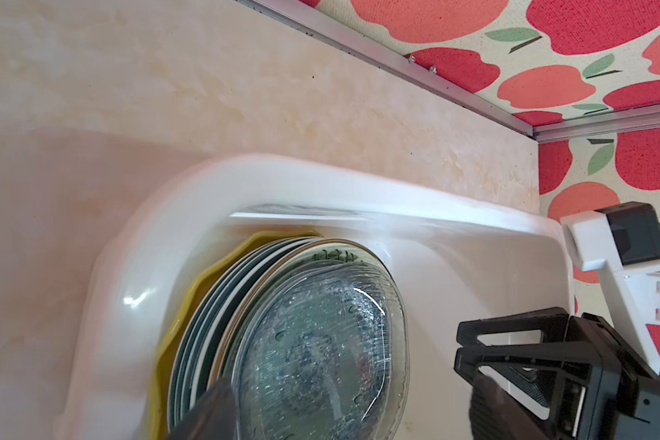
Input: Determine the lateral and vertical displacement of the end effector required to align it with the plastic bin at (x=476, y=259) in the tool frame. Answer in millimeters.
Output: right by 112 mm, then down by 121 mm
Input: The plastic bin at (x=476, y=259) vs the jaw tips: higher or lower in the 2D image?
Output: higher
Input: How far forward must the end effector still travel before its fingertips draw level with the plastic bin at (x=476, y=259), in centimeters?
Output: 21.1 cm
